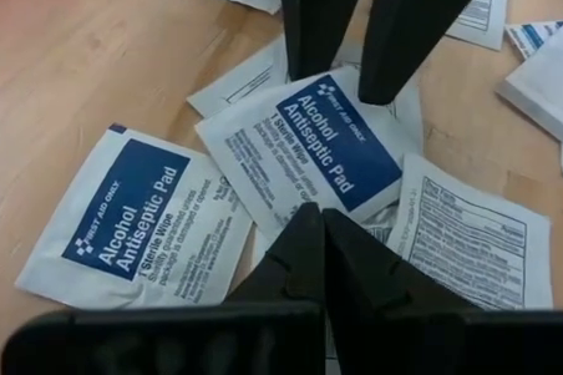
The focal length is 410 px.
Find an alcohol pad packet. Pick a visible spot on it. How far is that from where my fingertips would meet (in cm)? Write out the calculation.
Where the fingertips would meet: pixel (326, 224), depth ≈ 11.0 cm
Alcohol pad packet: pixel (140, 246), depth ≈ 10.5 cm
Ahead = object depth - fingertip depth = 10.5 - 11.0 = -0.5 cm
Right of the fingertips ≈ -4.9 cm
Down from the fingertips ≈ 0.5 cm
Straight-line distance = √(ahead² + right² + down²) = √((-0.5)² + (-4.9)² + 0.5²) = 5.0 cm
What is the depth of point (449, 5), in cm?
10.3
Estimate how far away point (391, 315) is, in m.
0.056
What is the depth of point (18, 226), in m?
0.105
